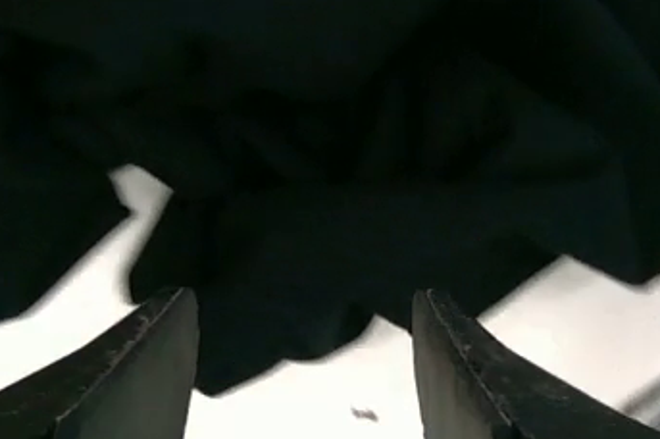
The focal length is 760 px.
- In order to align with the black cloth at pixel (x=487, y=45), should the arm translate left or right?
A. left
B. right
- B.
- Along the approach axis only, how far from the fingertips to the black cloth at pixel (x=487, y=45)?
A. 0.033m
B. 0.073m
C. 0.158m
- C.
